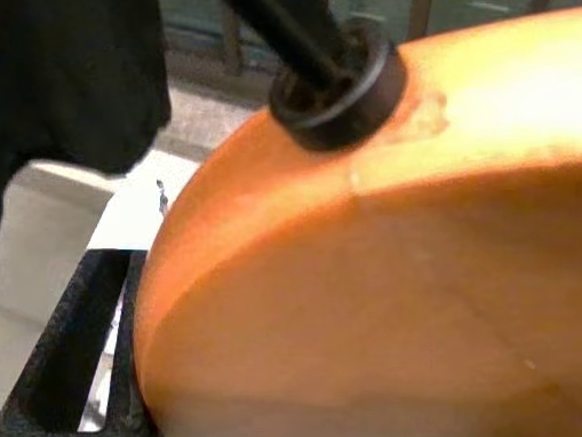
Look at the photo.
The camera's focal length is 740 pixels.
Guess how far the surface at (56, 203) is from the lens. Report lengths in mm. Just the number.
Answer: 1336
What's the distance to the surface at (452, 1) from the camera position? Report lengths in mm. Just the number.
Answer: 886
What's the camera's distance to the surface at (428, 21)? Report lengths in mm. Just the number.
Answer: 900
